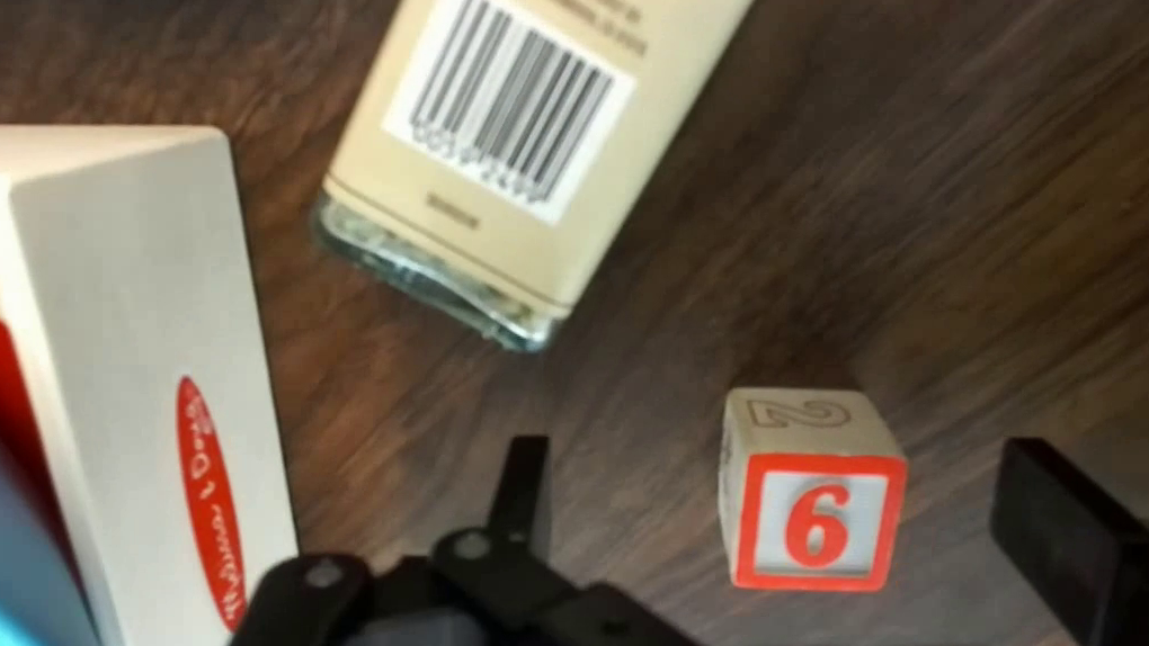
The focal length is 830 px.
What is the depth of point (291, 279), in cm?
17.0
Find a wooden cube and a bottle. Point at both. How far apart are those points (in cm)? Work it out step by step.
Wooden cube: pixel (819, 522), depth ≈ 15.5 cm
Bottle: pixel (518, 137), depth ≈ 11.7 cm
Offset in the image plane ≈ 8.1 cm
Depth offset = 15.5 - 11.7 = 3.8 cm
Total distance = √(offset in the image plane² + depth offset²) = √(8.1² + 3.8²) = 8.9 cm
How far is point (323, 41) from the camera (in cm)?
15.3
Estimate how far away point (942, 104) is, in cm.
15.5
